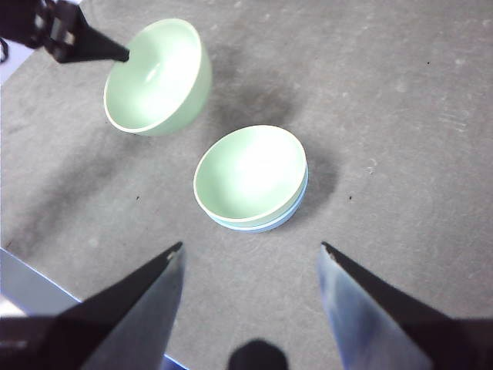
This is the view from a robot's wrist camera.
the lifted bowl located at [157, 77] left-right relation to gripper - Left
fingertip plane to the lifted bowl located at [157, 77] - 37.9 centimetres
